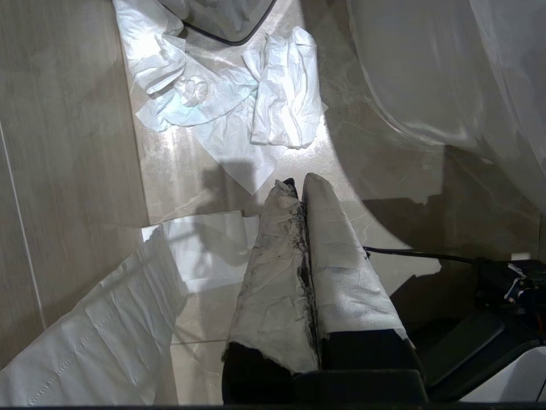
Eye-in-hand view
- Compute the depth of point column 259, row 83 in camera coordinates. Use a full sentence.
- The z-distance from the camera to point column 259, row 83 is 0.504 metres.
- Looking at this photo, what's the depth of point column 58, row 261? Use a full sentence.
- Point column 58, row 261 appears at a camera distance of 0.333 metres.
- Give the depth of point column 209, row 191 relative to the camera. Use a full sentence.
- The depth of point column 209, row 191 is 0.558 metres.
